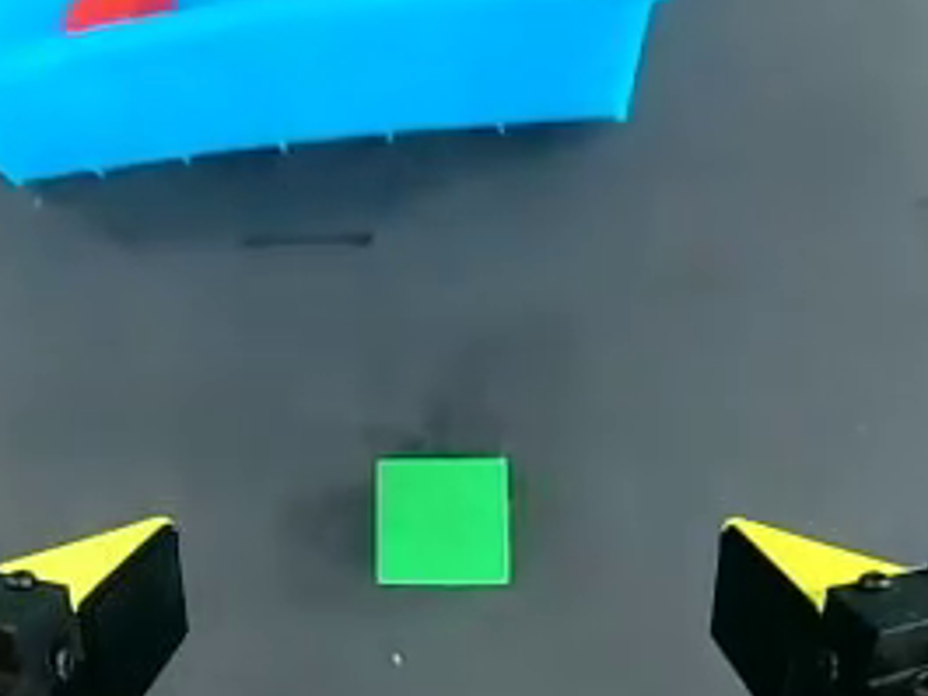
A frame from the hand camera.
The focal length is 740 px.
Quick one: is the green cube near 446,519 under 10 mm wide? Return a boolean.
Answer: False
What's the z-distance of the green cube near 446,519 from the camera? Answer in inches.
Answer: About 6.2 in.
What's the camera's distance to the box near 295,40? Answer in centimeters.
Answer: About 17.5 cm.
